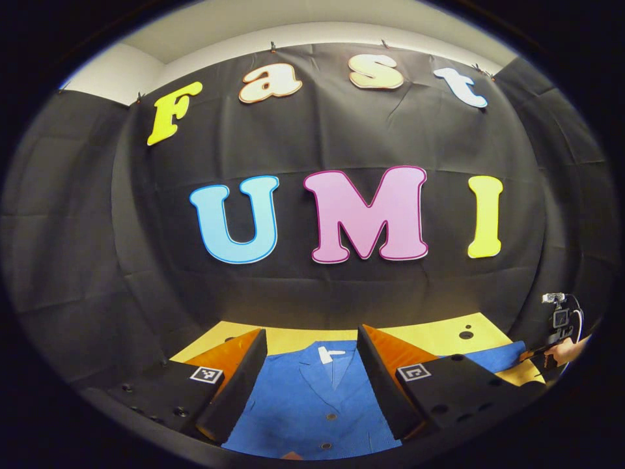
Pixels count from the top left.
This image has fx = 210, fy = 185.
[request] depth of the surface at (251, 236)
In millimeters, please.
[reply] 620 millimeters, roughly.
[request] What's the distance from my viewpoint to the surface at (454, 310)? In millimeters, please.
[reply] Around 547 millimeters.
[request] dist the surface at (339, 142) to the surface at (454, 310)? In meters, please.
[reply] Close to 0.710 meters.
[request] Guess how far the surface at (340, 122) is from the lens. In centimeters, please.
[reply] I'd estimate 50.4 centimeters.
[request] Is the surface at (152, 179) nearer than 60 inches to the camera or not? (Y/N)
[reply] Y.
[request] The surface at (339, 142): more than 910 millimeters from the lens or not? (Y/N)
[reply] N.
